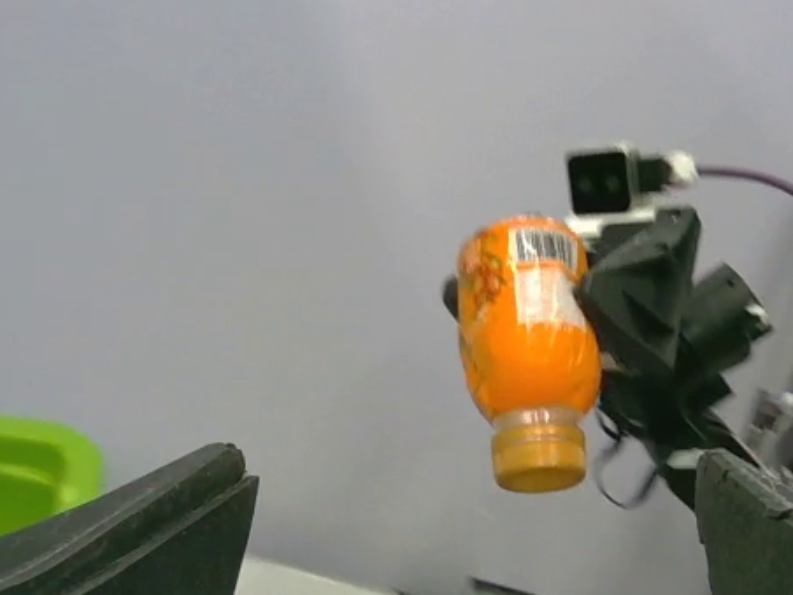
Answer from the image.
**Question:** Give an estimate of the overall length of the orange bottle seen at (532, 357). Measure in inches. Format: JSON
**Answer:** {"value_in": 4.8}

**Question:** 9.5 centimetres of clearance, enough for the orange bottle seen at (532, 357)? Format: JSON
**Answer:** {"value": true}

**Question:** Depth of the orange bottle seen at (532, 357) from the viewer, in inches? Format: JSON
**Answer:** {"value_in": 12.5}

